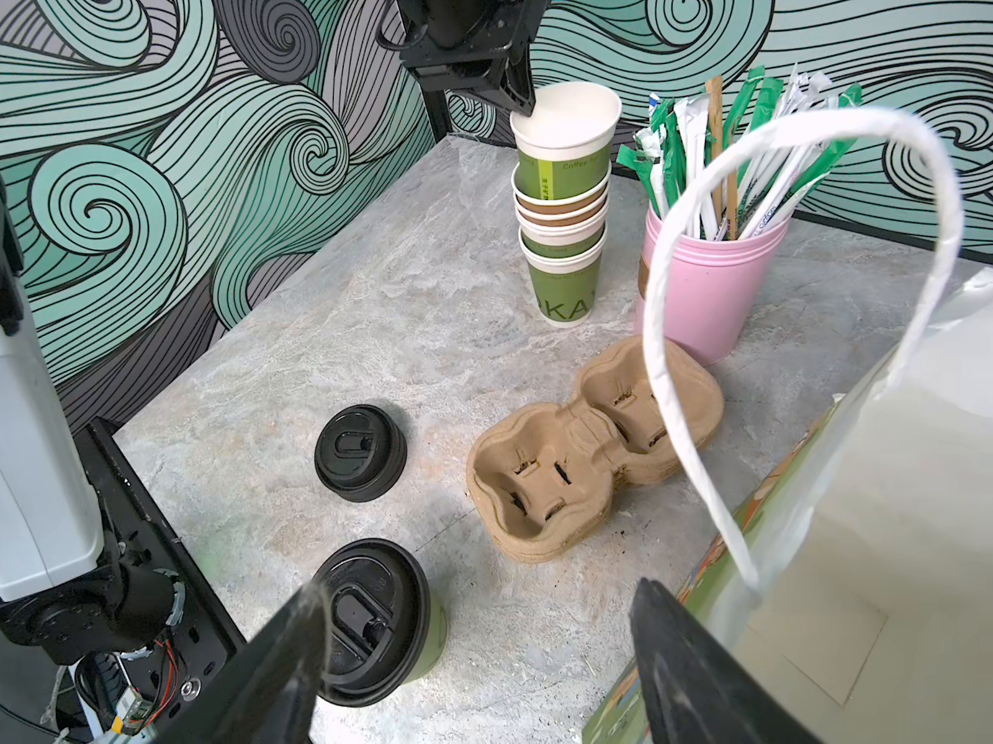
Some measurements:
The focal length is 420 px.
Question: If the cup and the black sip lid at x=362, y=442 were both pushed rightward across the camera's view, which of the cup or the black sip lid would be in the lead?
Answer: The cup.

Question: If the black sip lid were turned to face away from the cup, which way would it face in the image, right or left?
Answer: Left.

